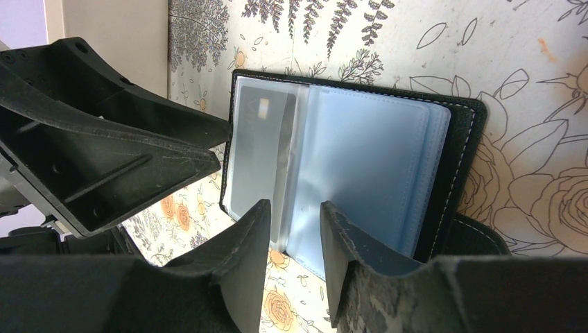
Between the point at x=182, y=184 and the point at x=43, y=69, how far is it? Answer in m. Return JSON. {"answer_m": 0.111}
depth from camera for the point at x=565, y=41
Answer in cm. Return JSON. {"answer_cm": 8.8}
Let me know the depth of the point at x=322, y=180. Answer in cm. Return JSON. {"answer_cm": 15.1}
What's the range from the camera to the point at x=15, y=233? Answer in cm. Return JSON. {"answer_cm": 40.6}
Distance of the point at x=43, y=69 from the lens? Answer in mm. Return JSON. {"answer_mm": 177}
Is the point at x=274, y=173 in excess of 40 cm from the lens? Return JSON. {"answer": false}
